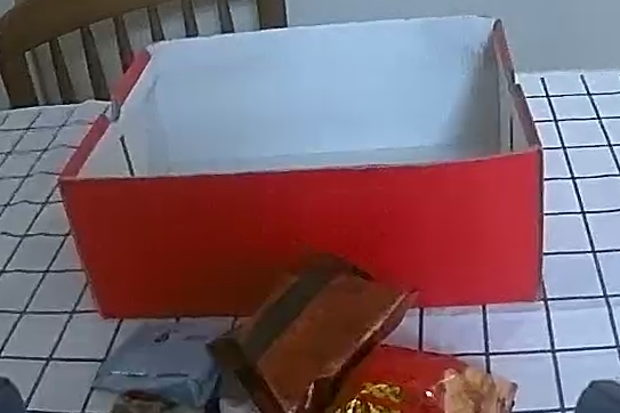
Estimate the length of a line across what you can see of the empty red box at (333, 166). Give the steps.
True span ≈ 28.1 cm
Edges: (60, 177), (544, 158)
Apparent span = √((544 - 60)² + (177 - 158)²) = 484 px
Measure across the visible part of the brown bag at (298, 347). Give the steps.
True span ≈ 9.0 cm
Edges: (250, 402), (365, 272)
Apparent span = √((365 - 250)² + (402 - 272)²) = 174 px
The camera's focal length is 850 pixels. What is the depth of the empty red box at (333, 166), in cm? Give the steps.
Depth = focal length × true span / apparent span = 850 × 28.1 / 484 = 49.3 cm
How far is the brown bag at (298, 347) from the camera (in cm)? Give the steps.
Depth = focal length × true span / apparent span = 850 × 9.0 / 174 = 44.0 cm
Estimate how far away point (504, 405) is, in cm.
40.4
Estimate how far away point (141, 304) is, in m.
0.530
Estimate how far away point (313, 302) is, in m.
0.434
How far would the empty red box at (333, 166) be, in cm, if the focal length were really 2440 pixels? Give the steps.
Depth = focal length × true span / apparent span = 2440 × 28.1 / 484 = 141.7 cm
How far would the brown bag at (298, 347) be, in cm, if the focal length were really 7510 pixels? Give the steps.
Depth = focal length × true span / apparent span = 7510 × 9.0 / 174 = 388.4 cm
